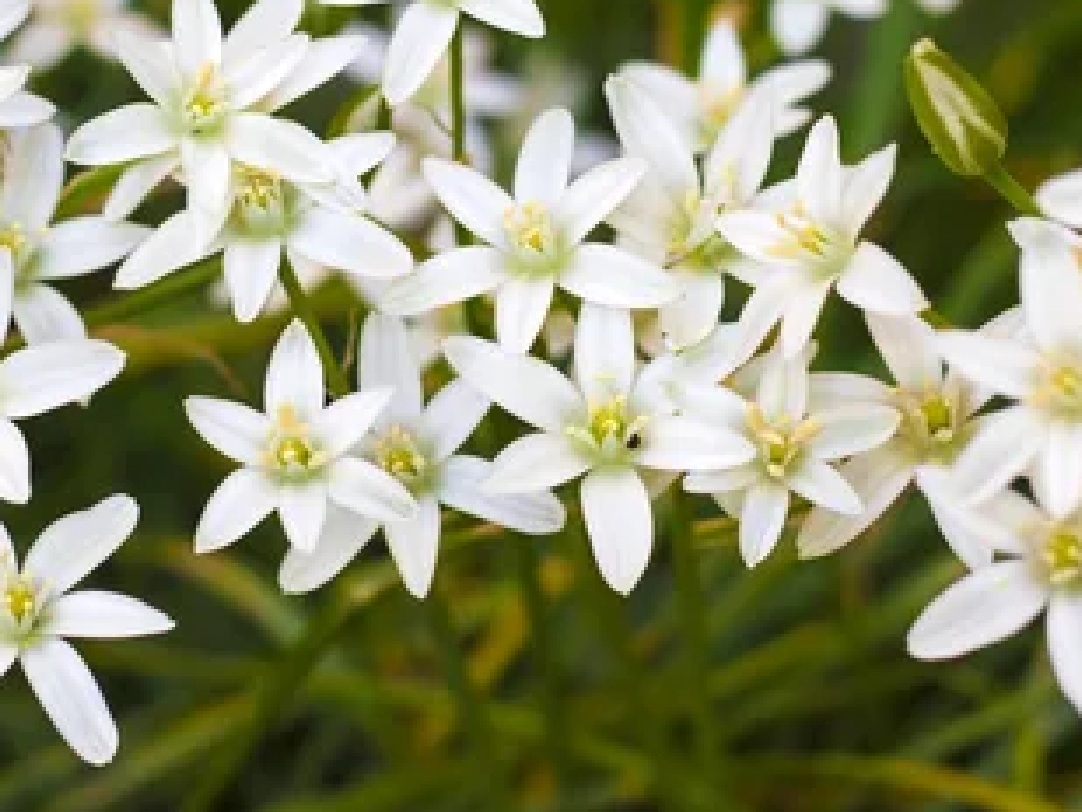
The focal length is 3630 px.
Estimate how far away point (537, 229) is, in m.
0.416
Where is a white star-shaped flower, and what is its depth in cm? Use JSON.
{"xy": [19, 614], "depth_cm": 41.1}
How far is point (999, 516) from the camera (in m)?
0.397
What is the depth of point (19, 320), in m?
0.424
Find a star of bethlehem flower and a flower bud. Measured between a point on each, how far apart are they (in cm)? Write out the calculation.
Star of bethlehem flower: at (1076, 582), depth ≈ 39.5 cm
Flower bud: at (954, 110), depth ≈ 40.2 cm
Difference across the image ≈ 5.3 cm
Depth difference = 40.2 - 39.5 = 0.7 cm
Total distance = √(difference across the image² + depth difference²) = √(5.3² + 0.7²) = 5.3 cm
